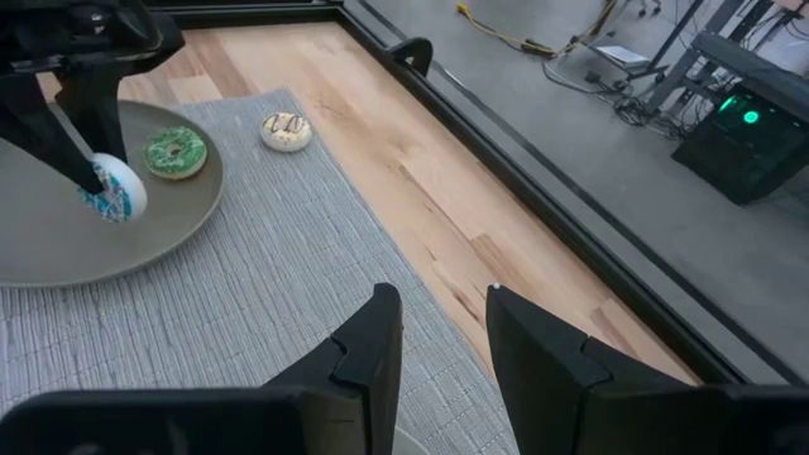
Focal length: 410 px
Question: What's the range from the camera to the grey round plate seen at (x=66, y=248)? A rough figure will do.
Answer: 29 centimetres.

Question: Need to know: does aligning with the grey round plate seen at (x=66, y=248) require a leftward move of the jaws? Answer yes or no.
Answer: Yes.

Question: How far forward, along the gripper's axis, is the small green donut seen at (x=175, y=152) from the tips of the jaws? A rough figure will do.
Answer: 25 centimetres.

Question: The small green donut seen at (x=175, y=152), relative to the gripper: left side or right side?
Answer: Left.

